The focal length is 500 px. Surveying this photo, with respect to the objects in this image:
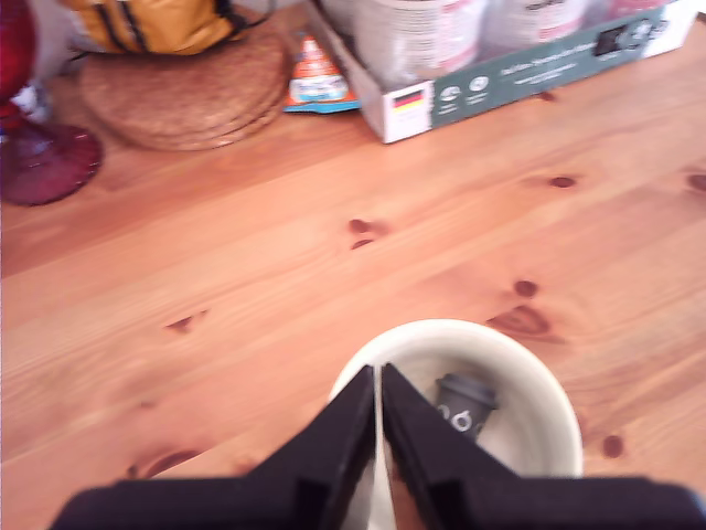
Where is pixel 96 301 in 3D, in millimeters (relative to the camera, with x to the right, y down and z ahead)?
(-196, 29, 379)

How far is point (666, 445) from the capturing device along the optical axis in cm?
29.8

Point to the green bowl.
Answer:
[546,412]

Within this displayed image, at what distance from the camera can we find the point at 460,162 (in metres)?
0.44

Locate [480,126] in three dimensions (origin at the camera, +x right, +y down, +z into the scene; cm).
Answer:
(11.4, -12.7, 46.3)

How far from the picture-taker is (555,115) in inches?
18.38

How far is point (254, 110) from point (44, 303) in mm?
234

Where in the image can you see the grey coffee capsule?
[466,403]

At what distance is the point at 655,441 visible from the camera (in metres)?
0.30

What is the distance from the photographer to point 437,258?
384 mm

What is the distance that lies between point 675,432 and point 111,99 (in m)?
0.51

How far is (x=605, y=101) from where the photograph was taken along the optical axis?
474 mm

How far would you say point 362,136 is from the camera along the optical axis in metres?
0.47

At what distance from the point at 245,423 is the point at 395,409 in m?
0.24

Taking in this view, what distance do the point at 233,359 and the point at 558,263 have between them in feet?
0.81

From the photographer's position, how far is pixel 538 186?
41.9 centimetres

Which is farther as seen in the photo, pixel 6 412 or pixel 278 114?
pixel 278 114
